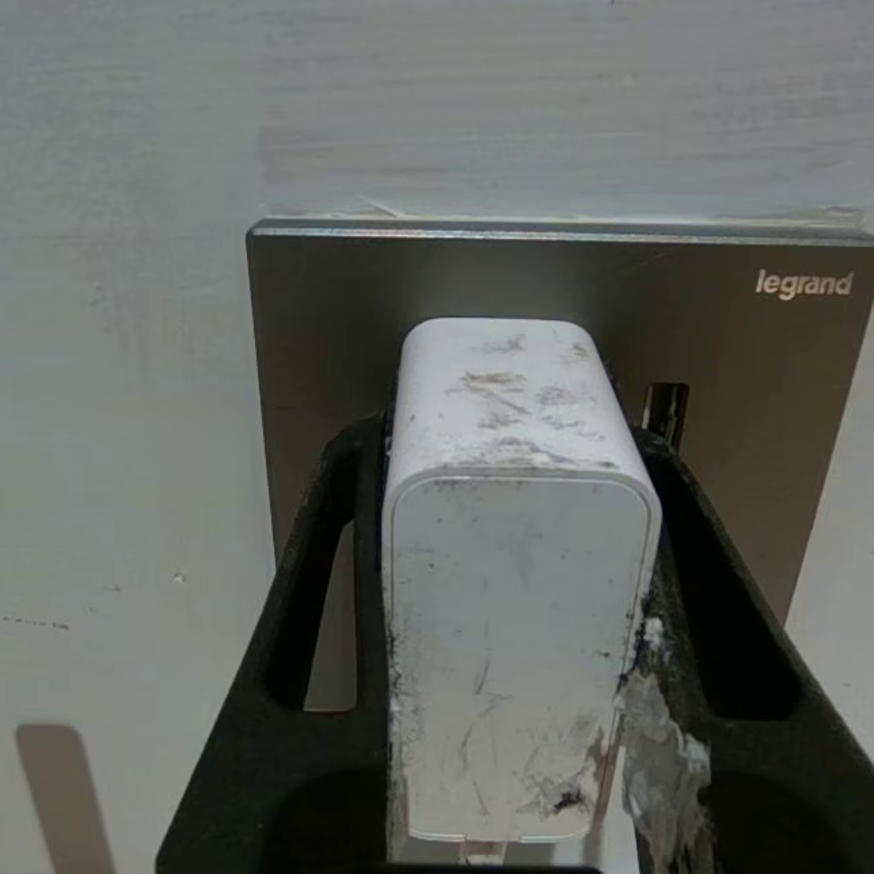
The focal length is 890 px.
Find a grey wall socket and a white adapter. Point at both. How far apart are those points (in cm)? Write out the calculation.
Grey wall socket: at (771, 367), depth: about 12.3 cm
White adapter: at (521, 572), depth: about 10.1 cm
Offset in the image plane: about 4.6 cm
Depth offset = 12.3 - 10.1 = 2.2 cm
Straight-line distance = sqrt(offset in the image plane^2 + depth offset^2) = sqrt(4.6^2 + 2.2^2) = 5.1 cm
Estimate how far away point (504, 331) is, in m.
0.118
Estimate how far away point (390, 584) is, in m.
0.101
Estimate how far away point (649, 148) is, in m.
0.118
